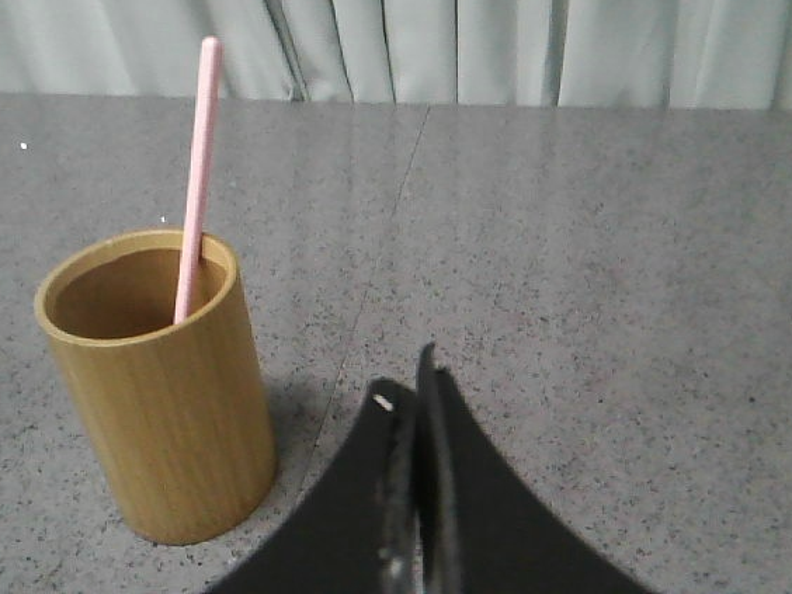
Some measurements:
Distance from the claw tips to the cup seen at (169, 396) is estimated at 19 centimeters.
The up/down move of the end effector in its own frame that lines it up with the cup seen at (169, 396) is 9 centimeters down.
